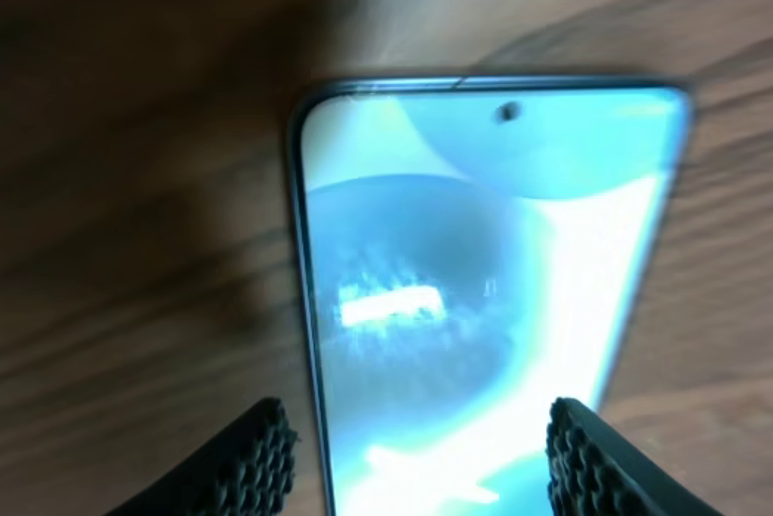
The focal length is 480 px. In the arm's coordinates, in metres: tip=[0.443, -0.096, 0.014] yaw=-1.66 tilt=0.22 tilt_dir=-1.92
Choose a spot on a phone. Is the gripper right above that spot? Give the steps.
Phone: pixel (482, 183)
Where the gripper would land: (382, 353)
Gap right in the image ≈ 0.020 m
Gap up in the image ≈ 0.042 m
Image right, in the arm's axes = (cos(yaw), sin(yaw)) = (cos(-1.66), sin(-1.66)) = (-0.089, -0.996)
Image up, in the arm's axes = (-sin(yaw), cos(yaw)) = (0.996, -0.089)
Move = gap right × image right + gap up × image up = 0.020 × (-0.089, -0.996) + 0.042 × (0.996, -0.089) = (0.040, -0.024) m
New position = tip + move = (0.443, -0.096) + (0.040, -0.024) = (0.483, -0.120) m
Length of the move = √(0.040² + (-0.024)²) = 0.047 m
Lined up (within 0.02 m)? 0.047 ≥ 0.02, so no
